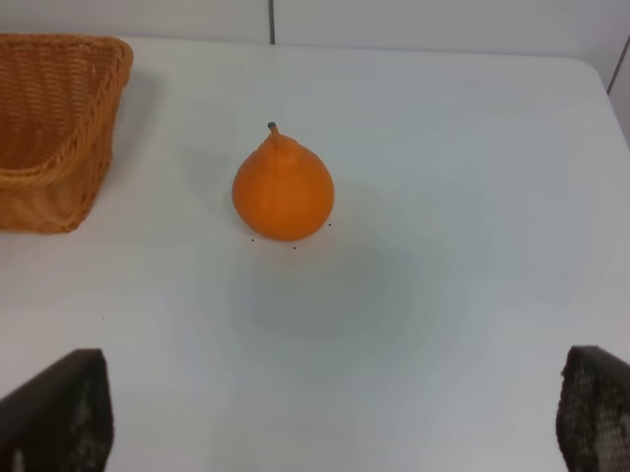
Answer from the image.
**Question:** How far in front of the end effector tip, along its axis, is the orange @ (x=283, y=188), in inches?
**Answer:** Estimated 13.5 in.

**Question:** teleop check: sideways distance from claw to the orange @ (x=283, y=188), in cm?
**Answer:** I'd say 1.8 cm left.

